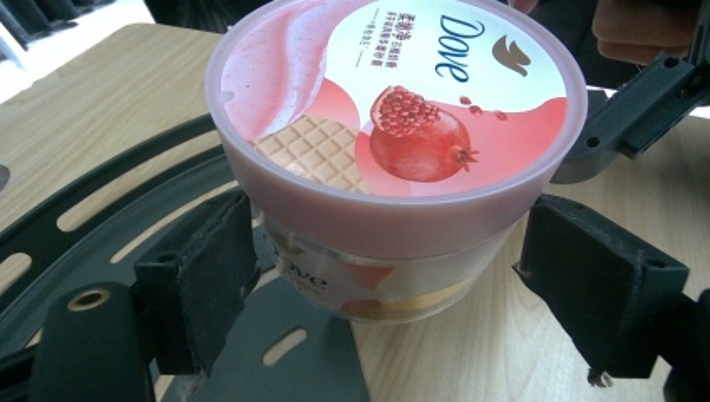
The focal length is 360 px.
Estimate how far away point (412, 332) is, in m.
0.18
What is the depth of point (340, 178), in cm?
6.5
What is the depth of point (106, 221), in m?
0.24
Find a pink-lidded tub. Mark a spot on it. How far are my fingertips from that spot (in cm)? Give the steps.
Where the fingertips would meet: at (386, 225), depth ≈ 11.4 cm
Pink-lidded tub: at (397, 106), depth ≈ 7.4 cm
Ahead = object depth - fingertip depth = 7.4 - 11.4 = -4.0 cm
Right of the fingertips ≈ -0.1 cm
Down from the fingertips ≈ -2.7 cm
Total distance = √(ahead² + right² + down²) = √((-4.0)² + (-0.1)² + (-2.7)²) = 4.8 cm
